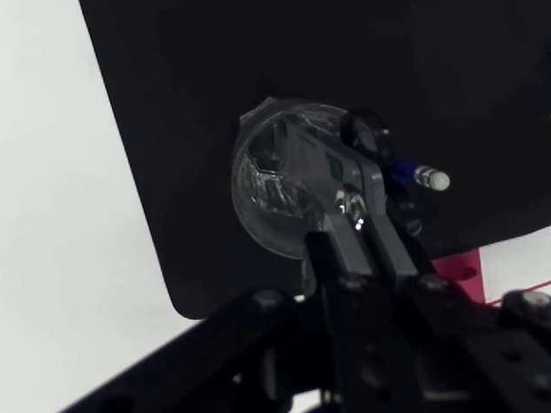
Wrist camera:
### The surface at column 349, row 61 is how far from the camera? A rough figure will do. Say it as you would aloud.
Four hundred twenty-five millimetres

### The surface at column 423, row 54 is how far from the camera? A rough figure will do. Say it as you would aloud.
Four hundred thirty millimetres

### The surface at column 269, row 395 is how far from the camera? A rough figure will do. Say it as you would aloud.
One hundred twenty-three millimetres

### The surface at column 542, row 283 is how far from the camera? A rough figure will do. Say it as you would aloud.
Four hundred ninety-seven millimetres

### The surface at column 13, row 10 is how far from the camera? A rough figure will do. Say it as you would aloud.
Three hundred ninety-four millimetres

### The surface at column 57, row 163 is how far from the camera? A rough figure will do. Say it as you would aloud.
Four hundred twenty-five millimetres

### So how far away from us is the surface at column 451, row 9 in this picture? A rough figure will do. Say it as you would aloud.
Four hundred twenty-four millimetres

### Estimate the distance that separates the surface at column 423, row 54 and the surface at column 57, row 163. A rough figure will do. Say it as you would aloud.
Two hundred fifty-eight millimetres

